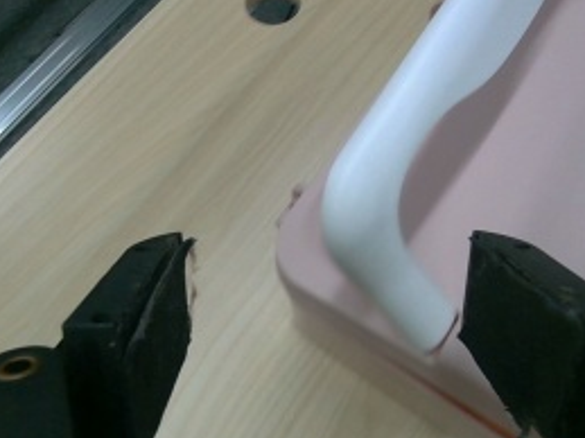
[request] Depth reading at pixel (66, 170) (cm)? Answer in JSON.
[reply] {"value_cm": 38.7}
[request] Find the distance between pixel (89, 310) and the camera. (in cm) Answer in JSON.
[reply] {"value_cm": 7.2}
[request] For this image, determine the depth of pixel (509, 314). (in cm) Answer in JSON.
[reply] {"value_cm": 8.7}
